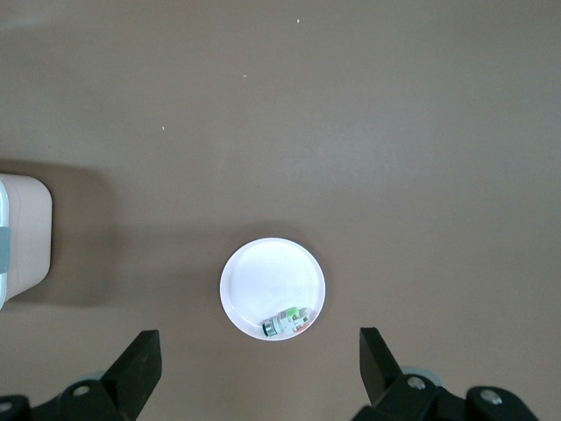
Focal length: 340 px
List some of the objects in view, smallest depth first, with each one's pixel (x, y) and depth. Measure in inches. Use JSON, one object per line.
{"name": "white plastic container", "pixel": [25, 203], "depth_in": 20.2}
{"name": "white round plate", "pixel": [265, 277], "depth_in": 23.8}

